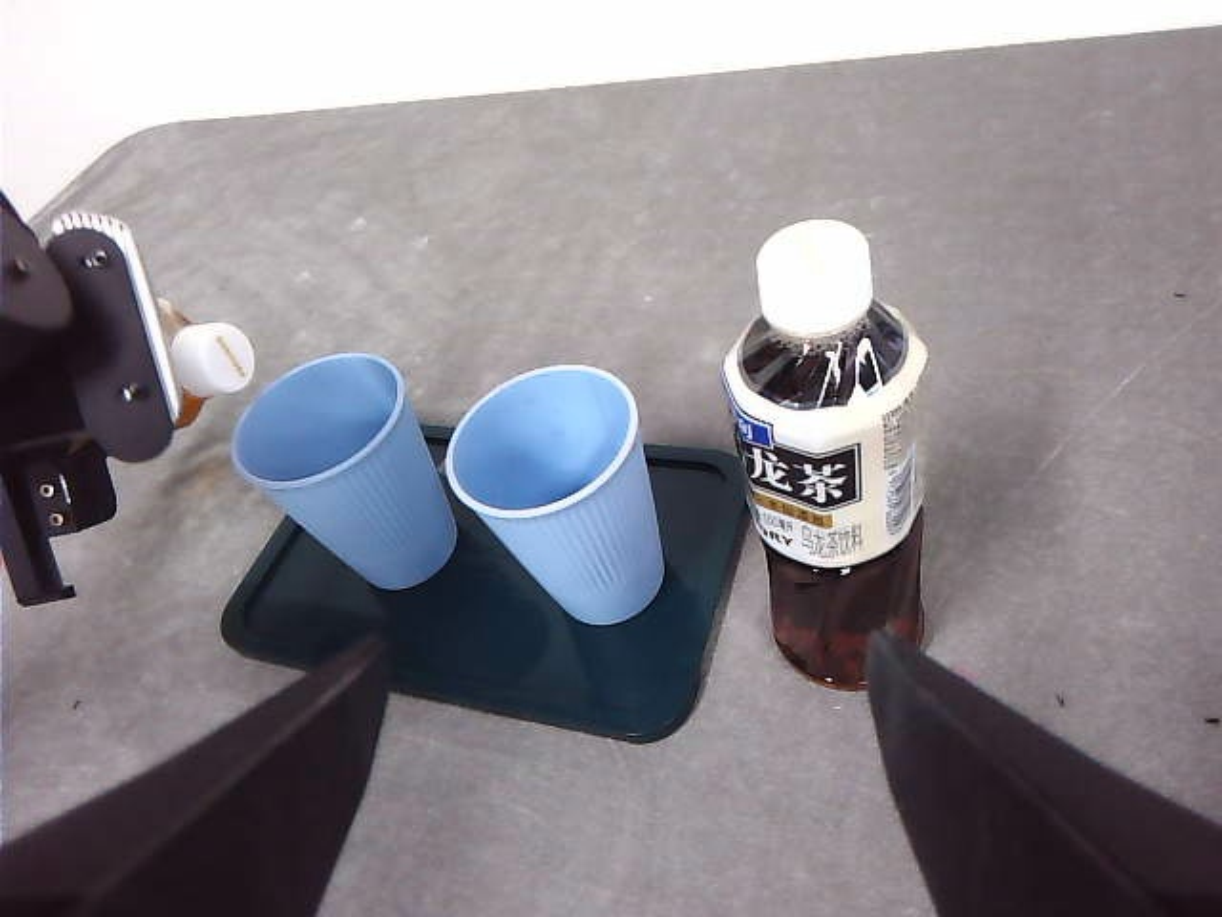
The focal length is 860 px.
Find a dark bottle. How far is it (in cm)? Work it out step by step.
Pixel: (825, 461)
Edge pixels: (740, 453), (918, 455)
Apparent size = √((918 - 740)² + (455 - 453)²) = 178 px
True size ≈ 5.4 cm
Depth = focal length × true size / apparent size = 860 × 5.4 / 178 = 26.1 cm
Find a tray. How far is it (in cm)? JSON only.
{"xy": [480, 652], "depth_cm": 41.3}
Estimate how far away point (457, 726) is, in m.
0.396
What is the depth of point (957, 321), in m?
0.487
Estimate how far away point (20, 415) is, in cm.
27.6
